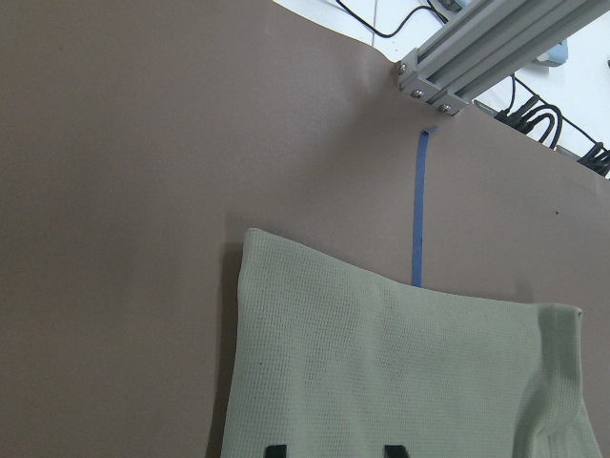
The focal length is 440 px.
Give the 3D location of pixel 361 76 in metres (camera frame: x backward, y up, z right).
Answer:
(-0.379, 0.132, 0.048)

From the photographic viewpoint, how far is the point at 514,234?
0.420 m

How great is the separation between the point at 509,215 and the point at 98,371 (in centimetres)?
37.1

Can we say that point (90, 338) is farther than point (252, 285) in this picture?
No

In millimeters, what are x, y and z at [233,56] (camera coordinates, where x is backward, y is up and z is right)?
(-322, 127, -52)

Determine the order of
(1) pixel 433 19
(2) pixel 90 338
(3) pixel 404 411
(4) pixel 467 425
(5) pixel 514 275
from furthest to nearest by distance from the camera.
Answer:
1. (1) pixel 433 19
2. (5) pixel 514 275
3. (4) pixel 467 425
4. (3) pixel 404 411
5. (2) pixel 90 338

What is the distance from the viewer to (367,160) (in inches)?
14.04

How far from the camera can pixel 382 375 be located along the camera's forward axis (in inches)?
12.15

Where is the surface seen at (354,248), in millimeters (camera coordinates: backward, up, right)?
(-329, -13, 36)

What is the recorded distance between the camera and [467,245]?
15.20 inches

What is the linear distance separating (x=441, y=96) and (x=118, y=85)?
26.3 cm

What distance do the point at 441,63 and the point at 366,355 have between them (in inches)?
9.30

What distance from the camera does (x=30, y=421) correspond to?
21.0 centimetres

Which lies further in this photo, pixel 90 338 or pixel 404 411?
pixel 404 411

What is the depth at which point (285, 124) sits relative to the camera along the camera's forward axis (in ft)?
1.076

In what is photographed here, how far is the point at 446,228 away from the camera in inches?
14.90

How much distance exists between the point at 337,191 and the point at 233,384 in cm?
15.7

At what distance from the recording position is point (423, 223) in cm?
36.8

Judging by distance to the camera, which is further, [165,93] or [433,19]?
[433,19]

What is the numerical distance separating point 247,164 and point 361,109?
0.122 metres

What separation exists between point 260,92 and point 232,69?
0.025 meters

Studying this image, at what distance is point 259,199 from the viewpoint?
30.1 cm

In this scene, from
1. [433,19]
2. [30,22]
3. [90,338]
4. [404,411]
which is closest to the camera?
[90,338]
